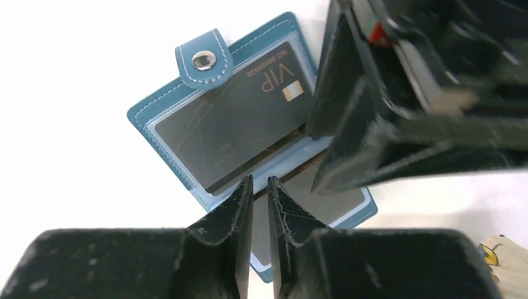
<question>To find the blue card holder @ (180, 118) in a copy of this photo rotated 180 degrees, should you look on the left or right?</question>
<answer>right</answer>
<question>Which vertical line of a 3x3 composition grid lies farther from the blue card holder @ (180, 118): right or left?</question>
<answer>right</answer>
